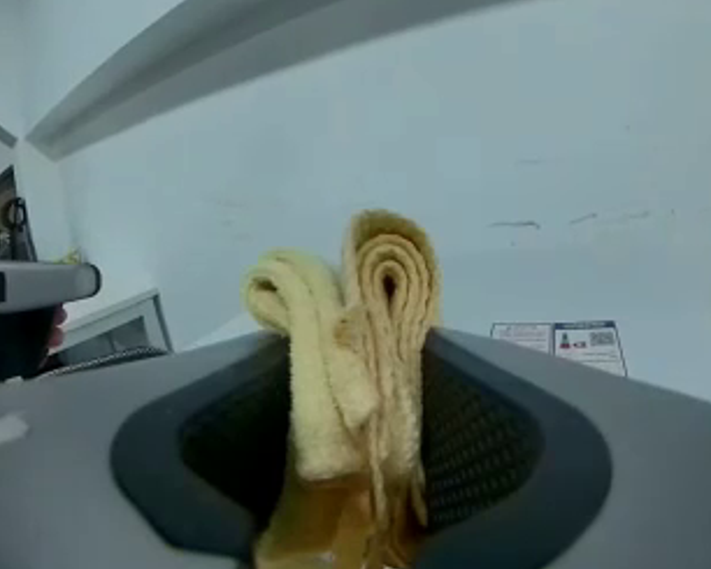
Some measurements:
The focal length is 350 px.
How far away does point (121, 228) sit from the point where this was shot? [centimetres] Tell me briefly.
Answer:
From the lens, point (121, 228) is about 127.3 cm away.
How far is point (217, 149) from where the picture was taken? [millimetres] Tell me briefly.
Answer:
From where the picture was taken, point (217, 149) is about 815 mm away.
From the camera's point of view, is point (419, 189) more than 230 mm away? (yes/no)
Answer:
Yes.
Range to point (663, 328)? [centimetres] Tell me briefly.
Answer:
The range from the camera to point (663, 328) is 45.9 cm.
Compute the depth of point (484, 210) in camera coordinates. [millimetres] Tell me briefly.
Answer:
Looking through the camera, point (484, 210) is about 535 mm away.
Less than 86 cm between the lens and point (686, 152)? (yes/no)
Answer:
Yes.
